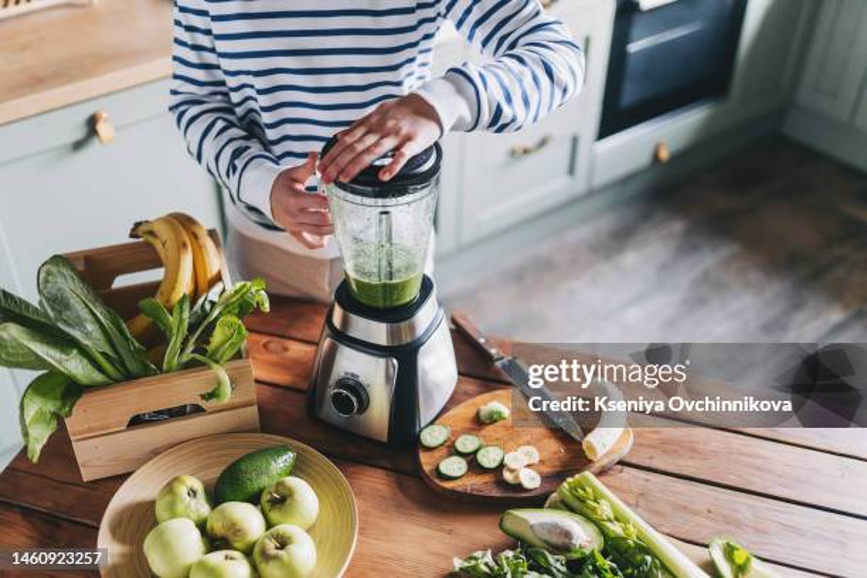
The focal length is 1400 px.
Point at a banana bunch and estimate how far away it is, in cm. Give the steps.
Pixel: (177, 262)
Edges: (146, 339), (190, 217)
Apparent size = √((190 − 146)² + (339 − 217)²) = 130 px
Real size ≈ 17.3 cm
Depth = focal length × real size / apparent size = 1400 × 17.3 / 130 = 186.3 cm
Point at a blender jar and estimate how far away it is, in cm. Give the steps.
Pixel: (386, 227)
Edges: (373, 306), (390, 157)
Apparent size = √((390 − 373)² + (306 − 157)²) = 150 px
Real size ≈ 19.2 cm
Depth = focal length × real size / apparent size = 1400 × 19.2 / 150 = 179.2 cm
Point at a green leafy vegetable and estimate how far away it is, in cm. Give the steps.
Pixel: (89, 320)
Edges: (41, 267), (139, 376)
Apparent size = √((139 − 41)² + (376 − 267)²) = 147 px
Real size ≈ 18.0 cm
Depth = focal length × real size / apparent size = 1400 × 18.0 / 147 = 171.4 cm
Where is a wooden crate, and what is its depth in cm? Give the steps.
Pixel: (148, 393)
Edges: (122, 245), (159, 452)
Apparent size = √((159 − 122)² + (452 − 245)²) = 210 px
Real size ≈ 26.6 cm
Depth = focal length × real size / apparent size = 1400 × 26.6 / 210 = 177.3 cm
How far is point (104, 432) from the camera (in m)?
1.750
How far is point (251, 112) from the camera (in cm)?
201.6
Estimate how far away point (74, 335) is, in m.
1.687
